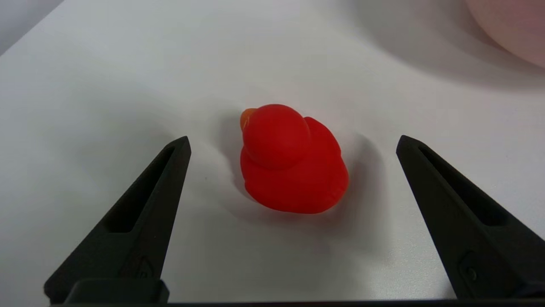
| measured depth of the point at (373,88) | 5.9 in |
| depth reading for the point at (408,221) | 5.1 in |
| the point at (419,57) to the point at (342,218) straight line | 4.0 in |
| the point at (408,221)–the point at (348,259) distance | 1.3 in |
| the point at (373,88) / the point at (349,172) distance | 2.0 in |
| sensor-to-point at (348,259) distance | 4.9 in |
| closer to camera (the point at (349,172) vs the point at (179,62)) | the point at (349,172) |
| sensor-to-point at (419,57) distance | 6.1 in |
